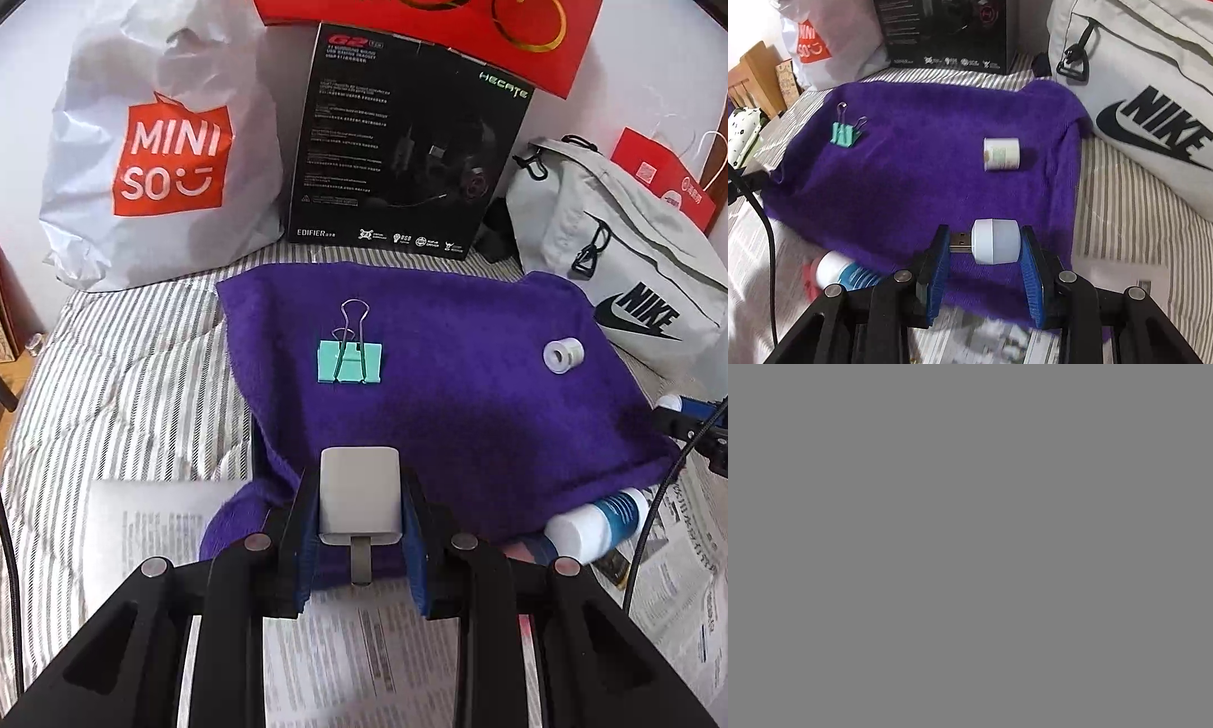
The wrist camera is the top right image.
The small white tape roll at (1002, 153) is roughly 3.3 cm across.
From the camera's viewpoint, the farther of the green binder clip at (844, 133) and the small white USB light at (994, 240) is the green binder clip.
